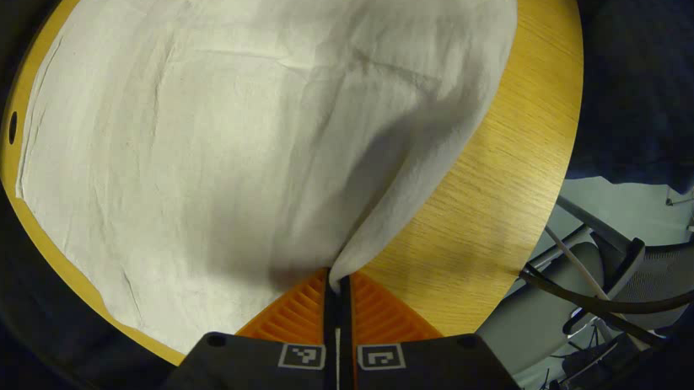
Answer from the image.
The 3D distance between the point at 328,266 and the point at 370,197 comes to five centimetres.
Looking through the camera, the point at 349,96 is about eleven centimetres away.
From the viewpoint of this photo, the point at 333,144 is twelve centimetres away.
